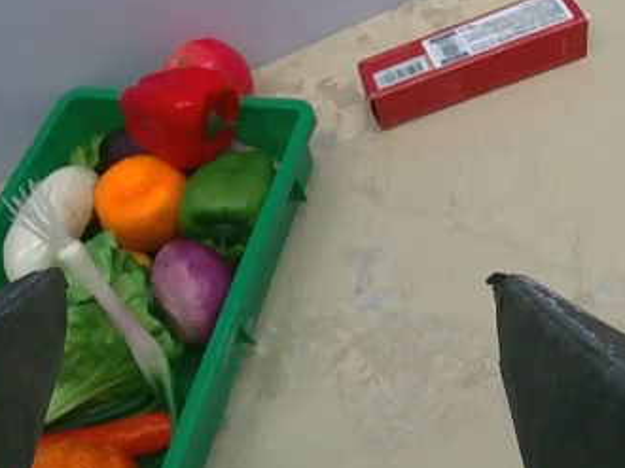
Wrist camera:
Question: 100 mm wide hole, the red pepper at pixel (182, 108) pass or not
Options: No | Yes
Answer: Yes

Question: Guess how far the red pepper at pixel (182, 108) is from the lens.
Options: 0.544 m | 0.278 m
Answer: 0.544 m

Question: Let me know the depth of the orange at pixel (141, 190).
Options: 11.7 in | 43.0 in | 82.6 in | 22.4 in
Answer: 22.4 in

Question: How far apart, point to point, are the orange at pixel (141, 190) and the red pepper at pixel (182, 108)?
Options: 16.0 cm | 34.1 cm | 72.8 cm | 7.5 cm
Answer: 7.5 cm

